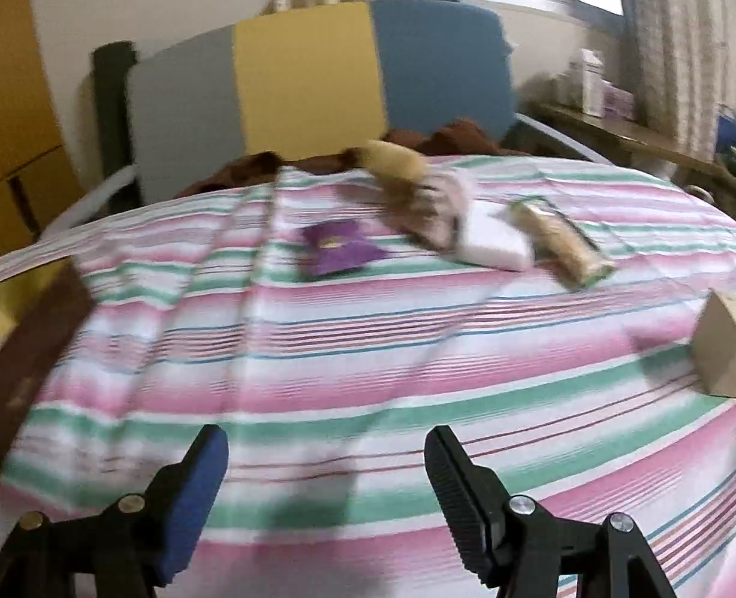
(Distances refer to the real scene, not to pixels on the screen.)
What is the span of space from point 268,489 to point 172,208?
426 millimetres

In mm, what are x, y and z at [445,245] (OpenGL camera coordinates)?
(65, 45, -303)

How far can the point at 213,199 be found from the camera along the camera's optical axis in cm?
44.4

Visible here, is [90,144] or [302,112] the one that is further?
[90,144]

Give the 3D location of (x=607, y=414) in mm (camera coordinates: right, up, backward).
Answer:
(133, -58, -163)

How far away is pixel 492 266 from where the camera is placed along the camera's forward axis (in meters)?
0.279

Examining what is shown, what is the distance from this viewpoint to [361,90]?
2.808ft

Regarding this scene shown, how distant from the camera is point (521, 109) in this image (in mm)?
1154

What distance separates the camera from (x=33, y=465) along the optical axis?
136 mm

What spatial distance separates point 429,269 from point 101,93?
129.5cm

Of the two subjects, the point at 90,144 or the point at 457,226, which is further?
the point at 90,144

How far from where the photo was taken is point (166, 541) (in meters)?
0.055

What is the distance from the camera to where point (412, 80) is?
0.846 meters

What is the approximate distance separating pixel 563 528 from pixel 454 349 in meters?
0.145

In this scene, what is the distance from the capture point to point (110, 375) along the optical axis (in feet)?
0.659

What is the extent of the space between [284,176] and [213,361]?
0.948ft

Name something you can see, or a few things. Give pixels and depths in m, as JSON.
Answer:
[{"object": "striped bench", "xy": [387, 345], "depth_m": 0.214}]

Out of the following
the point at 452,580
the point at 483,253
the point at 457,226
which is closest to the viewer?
the point at 452,580
